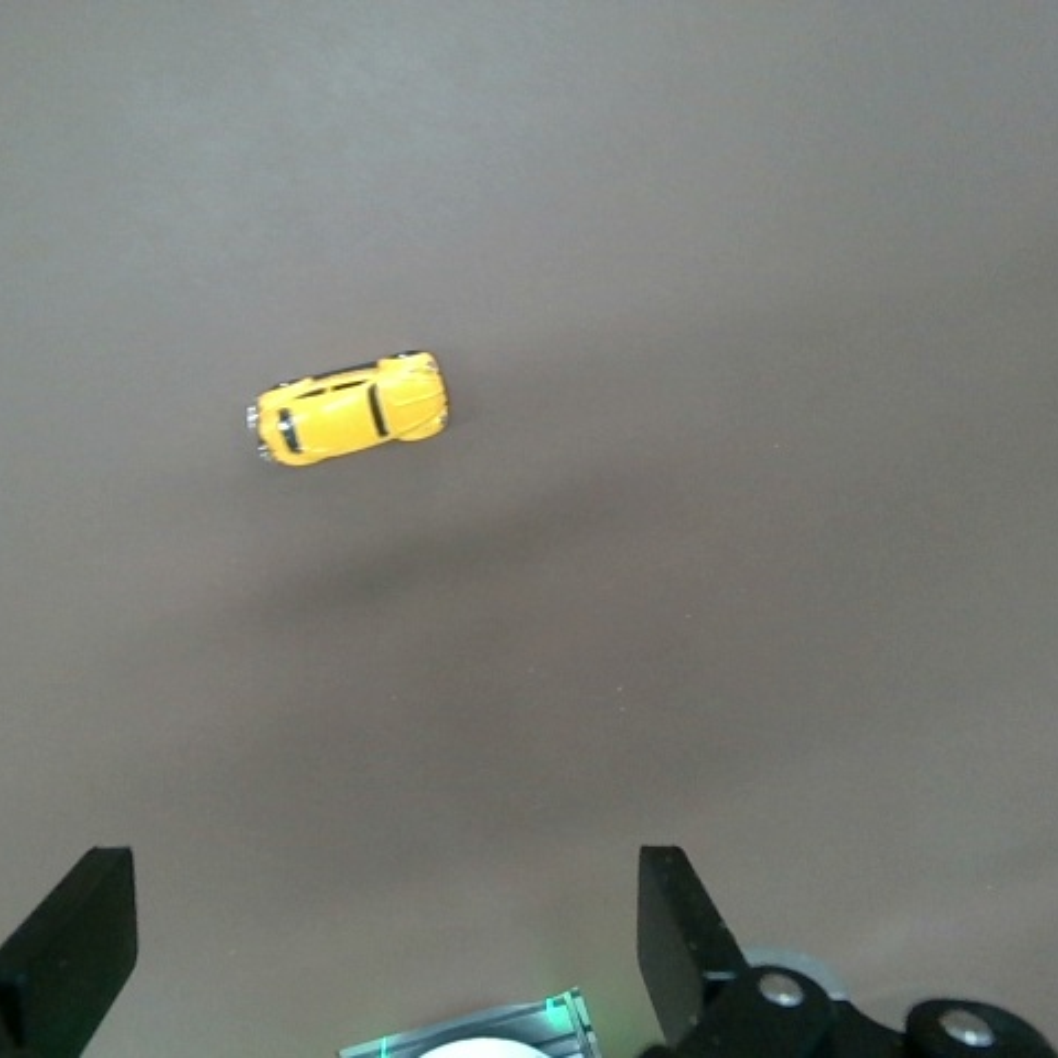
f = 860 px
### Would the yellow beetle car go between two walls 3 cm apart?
no

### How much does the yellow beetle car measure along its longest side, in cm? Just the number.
11

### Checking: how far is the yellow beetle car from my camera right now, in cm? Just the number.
46

